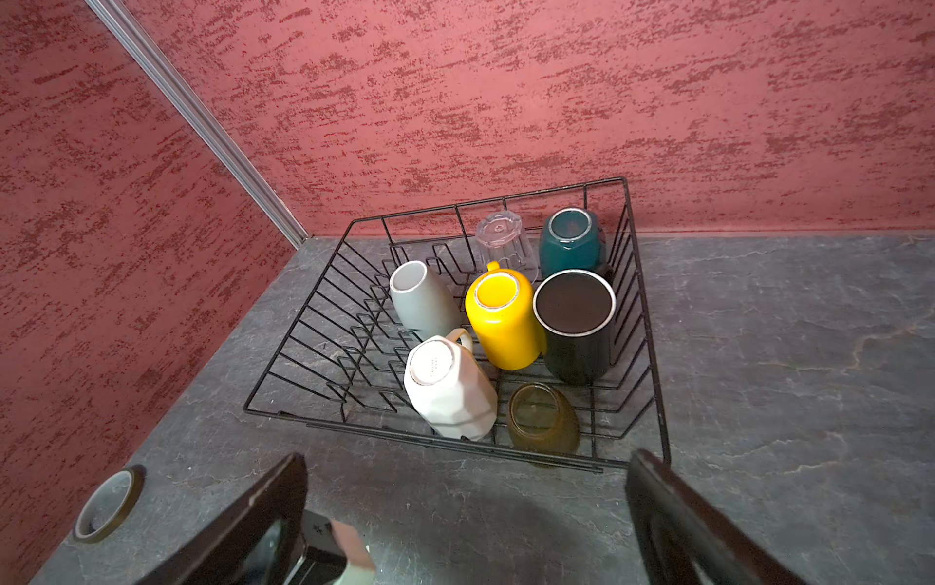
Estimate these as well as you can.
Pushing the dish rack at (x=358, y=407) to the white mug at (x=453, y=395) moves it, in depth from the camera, closer
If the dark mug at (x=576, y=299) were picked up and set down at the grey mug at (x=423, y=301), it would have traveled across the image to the left.
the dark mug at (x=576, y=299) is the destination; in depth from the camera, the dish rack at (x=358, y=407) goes closer
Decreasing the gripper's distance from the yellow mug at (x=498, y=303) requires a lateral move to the right.
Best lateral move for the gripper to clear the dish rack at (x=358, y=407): right.
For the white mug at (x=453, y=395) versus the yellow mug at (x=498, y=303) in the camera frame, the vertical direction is down.
